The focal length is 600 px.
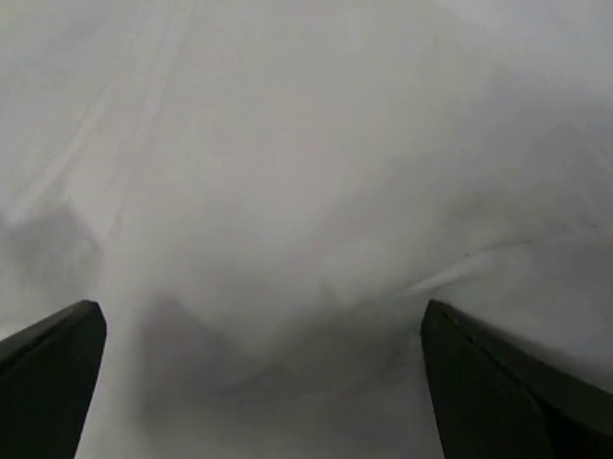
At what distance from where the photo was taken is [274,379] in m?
0.172

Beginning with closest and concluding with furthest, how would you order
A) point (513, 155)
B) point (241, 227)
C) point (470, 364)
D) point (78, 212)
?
point (470, 364) → point (513, 155) → point (241, 227) → point (78, 212)

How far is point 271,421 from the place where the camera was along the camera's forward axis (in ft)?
0.571

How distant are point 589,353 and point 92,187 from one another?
151mm

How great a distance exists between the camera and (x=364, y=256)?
159 mm

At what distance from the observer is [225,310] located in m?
0.176

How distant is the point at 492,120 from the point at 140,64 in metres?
0.104

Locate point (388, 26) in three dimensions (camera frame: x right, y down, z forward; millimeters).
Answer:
(20, -51, 151)

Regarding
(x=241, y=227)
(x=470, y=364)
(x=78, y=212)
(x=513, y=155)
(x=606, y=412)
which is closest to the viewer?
(x=606, y=412)

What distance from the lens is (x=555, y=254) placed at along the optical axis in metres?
0.141

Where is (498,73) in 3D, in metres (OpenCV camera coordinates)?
(0.045, -0.037, 0.142)

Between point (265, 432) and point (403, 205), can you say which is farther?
point (265, 432)

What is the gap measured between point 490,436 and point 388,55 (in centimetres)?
9.4

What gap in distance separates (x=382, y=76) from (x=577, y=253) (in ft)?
0.208

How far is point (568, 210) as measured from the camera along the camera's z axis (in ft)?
0.457

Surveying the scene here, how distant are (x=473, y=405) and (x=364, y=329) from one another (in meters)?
0.051

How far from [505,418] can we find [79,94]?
0.521 feet

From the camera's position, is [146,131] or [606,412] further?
[146,131]

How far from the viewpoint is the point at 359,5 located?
0.504ft

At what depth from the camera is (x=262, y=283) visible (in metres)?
0.171

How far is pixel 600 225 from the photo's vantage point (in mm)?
137

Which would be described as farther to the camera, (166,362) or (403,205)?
(166,362)

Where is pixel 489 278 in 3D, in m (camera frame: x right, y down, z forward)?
(0.045, 0.012, 0.147)
